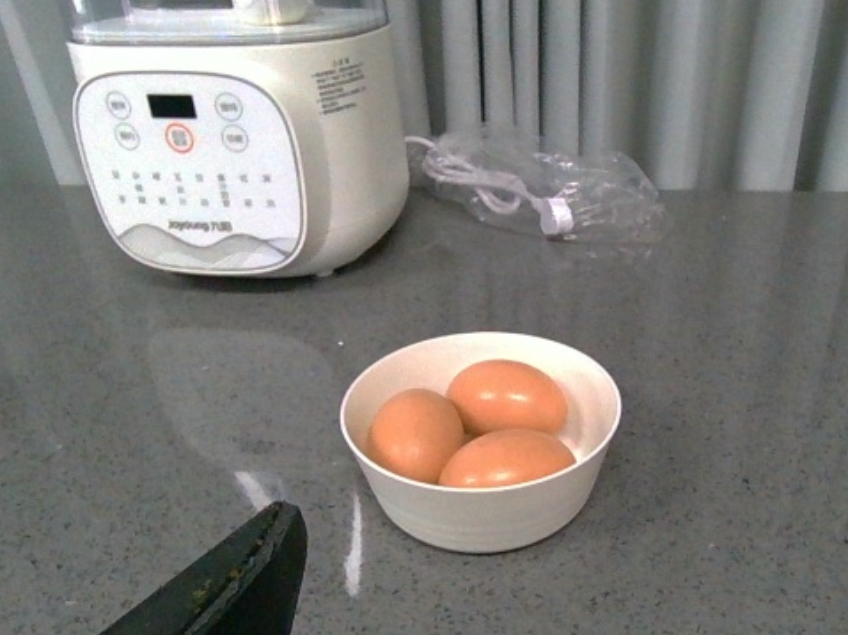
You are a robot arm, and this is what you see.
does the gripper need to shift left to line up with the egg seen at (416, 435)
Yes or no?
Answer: Yes
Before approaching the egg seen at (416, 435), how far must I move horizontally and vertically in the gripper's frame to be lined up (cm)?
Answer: Left 5.3 cm, down 10.5 cm
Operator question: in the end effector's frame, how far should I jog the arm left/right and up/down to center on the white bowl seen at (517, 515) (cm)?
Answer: Left 1.0 cm, down 11.7 cm
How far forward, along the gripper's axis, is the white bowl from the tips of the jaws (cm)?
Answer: 13.1 cm
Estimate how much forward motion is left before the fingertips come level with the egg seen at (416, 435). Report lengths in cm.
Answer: 16.6 cm
